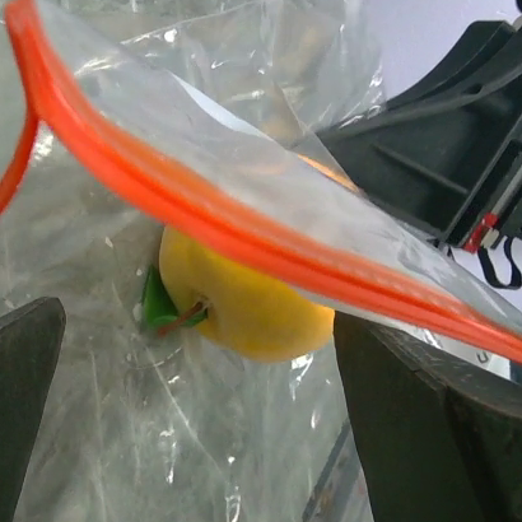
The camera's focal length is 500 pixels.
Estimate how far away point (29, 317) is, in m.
0.128
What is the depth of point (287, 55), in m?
0.370
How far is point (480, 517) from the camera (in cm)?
7.3
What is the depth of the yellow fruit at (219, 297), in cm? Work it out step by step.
Real size ≈ 6.6 cm
Opposite edges: (159, 268), (320, 347)
Apparent size = √((320 - 159)² + (347 - 268)²) = 179 px
Distance = focal length · real size / apparent size = 500 · 6.6 / 179 = 18.4 cm
